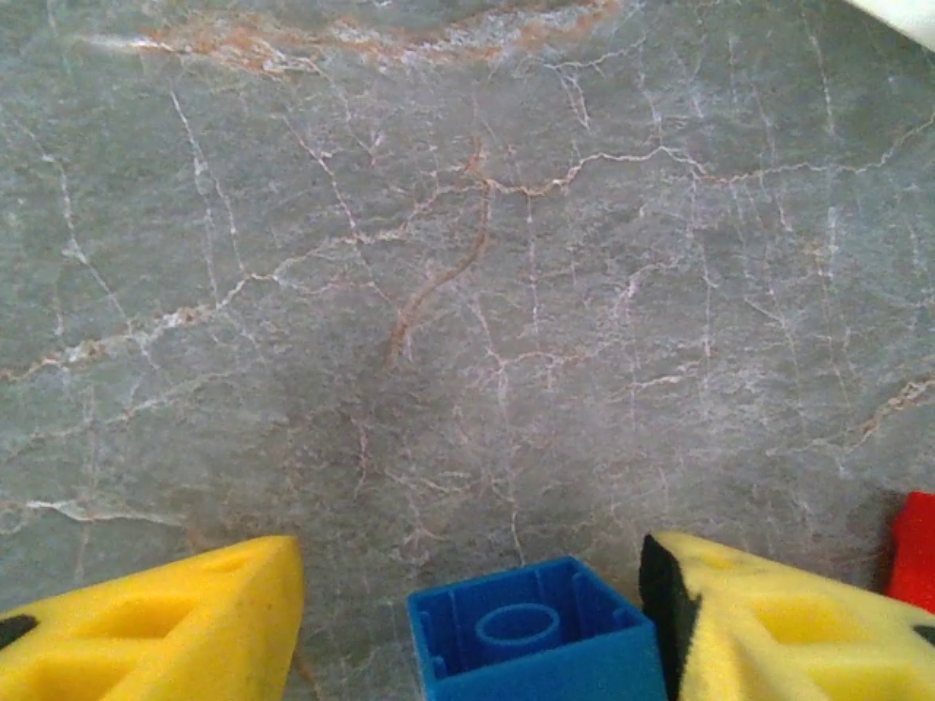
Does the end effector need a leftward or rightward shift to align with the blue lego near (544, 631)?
right

